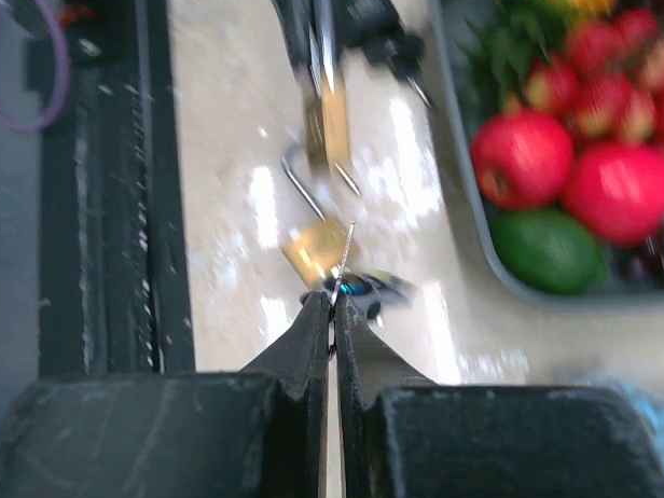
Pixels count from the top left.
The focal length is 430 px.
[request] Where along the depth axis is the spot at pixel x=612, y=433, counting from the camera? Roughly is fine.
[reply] Around 3 centimeters
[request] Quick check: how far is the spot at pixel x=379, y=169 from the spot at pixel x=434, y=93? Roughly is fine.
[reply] Around 9 centimeters
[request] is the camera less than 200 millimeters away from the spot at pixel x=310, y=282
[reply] Nope
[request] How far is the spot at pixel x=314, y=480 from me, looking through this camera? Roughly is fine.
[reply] Around 7 centimeters
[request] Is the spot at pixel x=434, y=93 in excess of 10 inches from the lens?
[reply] Yep
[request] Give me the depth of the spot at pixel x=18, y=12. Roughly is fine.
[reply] Around 49 centimeters
